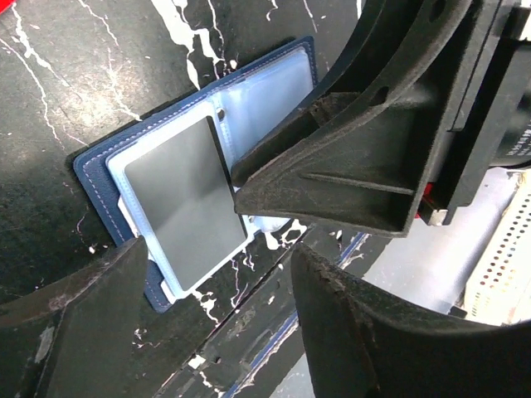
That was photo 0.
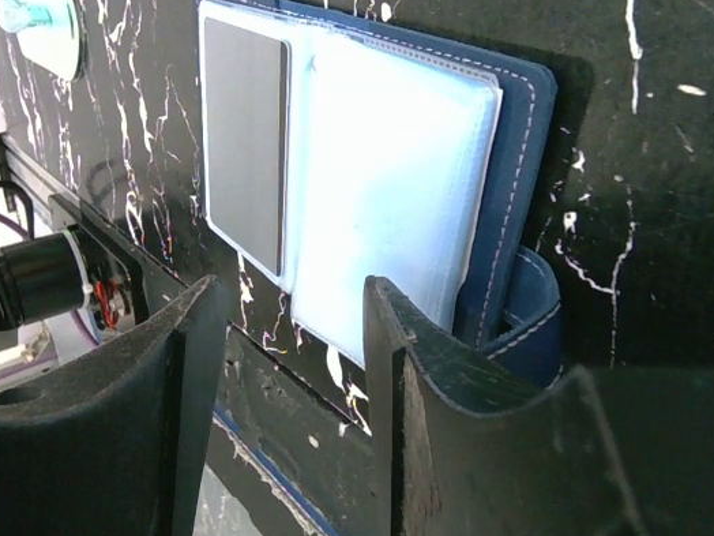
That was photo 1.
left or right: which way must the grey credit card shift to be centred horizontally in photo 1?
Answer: Right.
